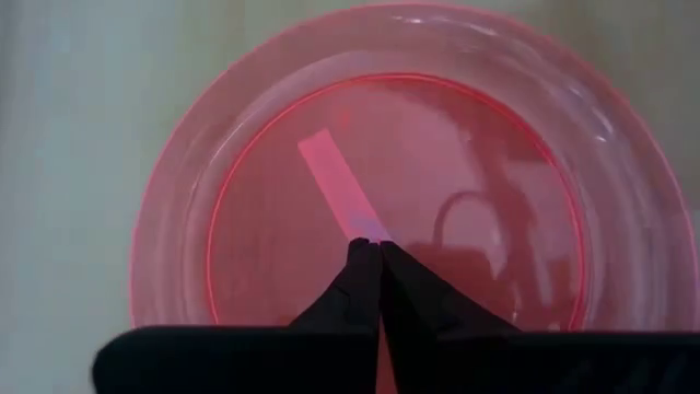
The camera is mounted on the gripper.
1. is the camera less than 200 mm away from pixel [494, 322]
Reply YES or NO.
YES
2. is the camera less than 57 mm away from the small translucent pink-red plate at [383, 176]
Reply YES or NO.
NO
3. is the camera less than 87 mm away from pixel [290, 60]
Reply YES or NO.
NO
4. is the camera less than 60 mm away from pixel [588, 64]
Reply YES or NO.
NO
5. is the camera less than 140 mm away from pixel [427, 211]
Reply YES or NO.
YES
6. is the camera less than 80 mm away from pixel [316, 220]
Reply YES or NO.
NO
